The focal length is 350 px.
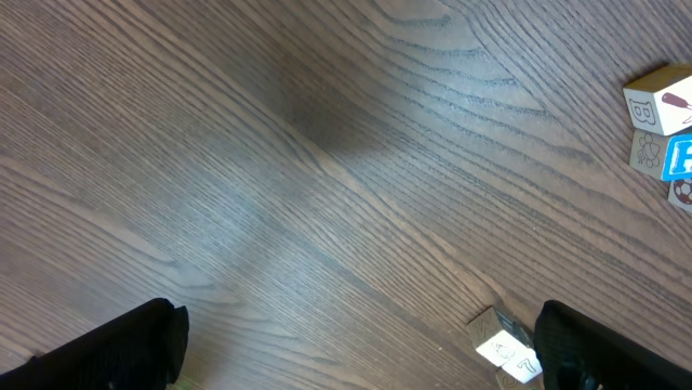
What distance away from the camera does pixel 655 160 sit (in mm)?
227

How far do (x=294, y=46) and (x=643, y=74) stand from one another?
0.761ft

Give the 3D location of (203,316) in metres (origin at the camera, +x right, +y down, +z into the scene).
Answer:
(-0.135, 0.114, 0.328)

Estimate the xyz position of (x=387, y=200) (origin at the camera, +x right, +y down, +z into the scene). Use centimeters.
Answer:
(3.1, 0.4, 27.4)

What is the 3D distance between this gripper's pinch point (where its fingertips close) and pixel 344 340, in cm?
25.8

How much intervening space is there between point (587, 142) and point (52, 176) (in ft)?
1.35

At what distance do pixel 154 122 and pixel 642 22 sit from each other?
1.101 ft

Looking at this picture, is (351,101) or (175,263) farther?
(175,263)

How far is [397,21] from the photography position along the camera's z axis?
0.739 ft

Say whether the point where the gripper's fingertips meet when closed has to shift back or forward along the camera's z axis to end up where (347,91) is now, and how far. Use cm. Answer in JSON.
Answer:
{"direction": "forward", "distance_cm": 14.8}

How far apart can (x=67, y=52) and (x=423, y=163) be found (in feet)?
0.86

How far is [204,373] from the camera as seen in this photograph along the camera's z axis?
0.36 meters

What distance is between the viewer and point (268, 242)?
0.29m

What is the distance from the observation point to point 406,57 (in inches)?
9.19

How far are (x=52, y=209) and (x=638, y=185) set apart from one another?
1.529 feet

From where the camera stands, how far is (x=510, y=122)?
0.808ft

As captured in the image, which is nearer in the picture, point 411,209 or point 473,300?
point 411,209

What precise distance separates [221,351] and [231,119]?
0.23m

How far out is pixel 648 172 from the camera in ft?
0.77

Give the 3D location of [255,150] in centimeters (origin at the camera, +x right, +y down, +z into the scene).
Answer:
(-6.9, -3.4, 26.3)

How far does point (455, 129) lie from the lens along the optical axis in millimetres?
250

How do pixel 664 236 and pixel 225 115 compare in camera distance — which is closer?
pixel 225 115

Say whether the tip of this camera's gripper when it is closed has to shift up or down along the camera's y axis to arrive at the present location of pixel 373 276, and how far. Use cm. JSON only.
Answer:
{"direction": "down", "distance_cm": 3.6}

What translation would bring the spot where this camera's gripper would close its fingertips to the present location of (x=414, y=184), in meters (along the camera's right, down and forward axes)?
(0.052, -0.042, 0.172)

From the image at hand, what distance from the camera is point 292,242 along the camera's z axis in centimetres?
29.2
